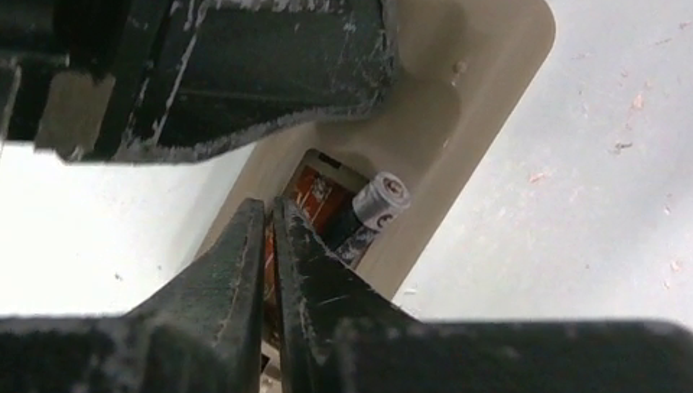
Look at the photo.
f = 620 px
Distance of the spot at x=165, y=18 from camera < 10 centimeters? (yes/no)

Yes.

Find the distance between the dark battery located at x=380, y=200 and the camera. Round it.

14 centimeters.

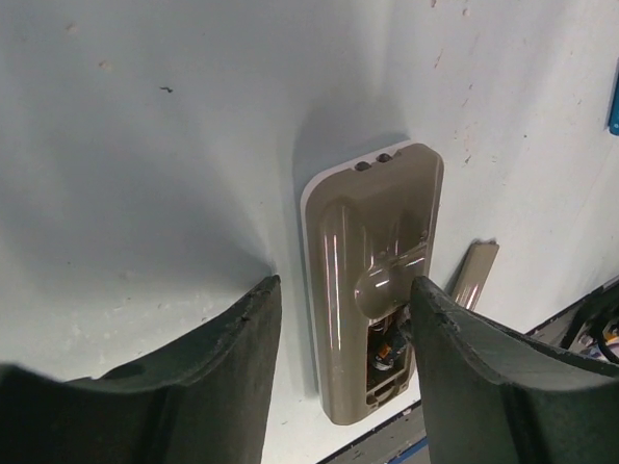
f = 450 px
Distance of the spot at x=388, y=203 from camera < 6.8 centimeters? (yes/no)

No.

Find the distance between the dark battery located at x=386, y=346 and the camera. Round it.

17 centimeters.

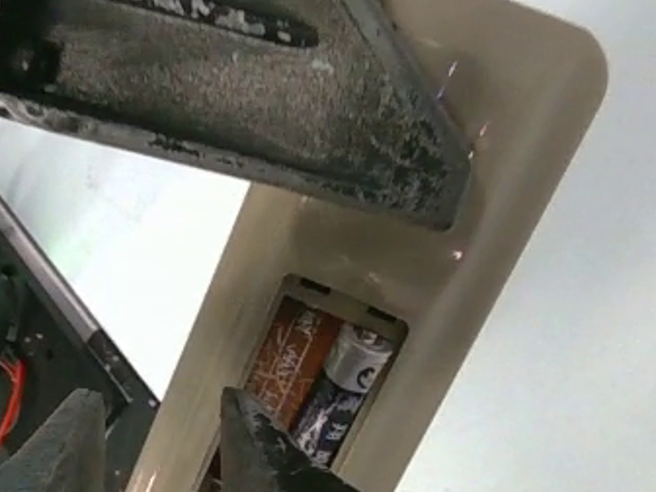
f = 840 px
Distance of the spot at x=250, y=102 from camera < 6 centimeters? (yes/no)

No.

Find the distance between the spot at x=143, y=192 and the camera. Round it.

41 centimeters.

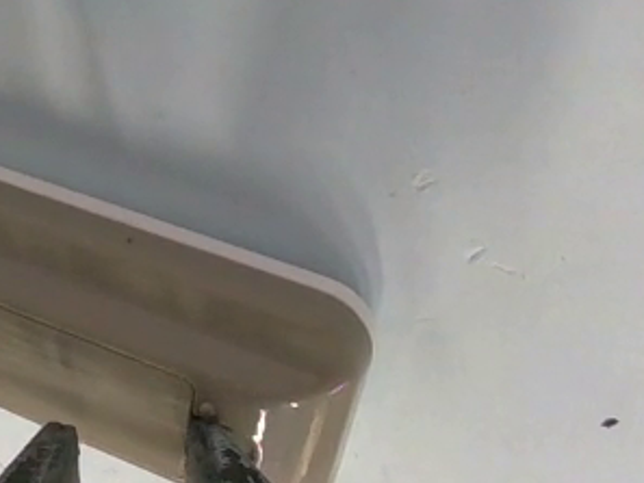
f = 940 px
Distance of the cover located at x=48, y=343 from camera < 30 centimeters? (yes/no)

Yes.

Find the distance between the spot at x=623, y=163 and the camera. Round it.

13 centimeters.

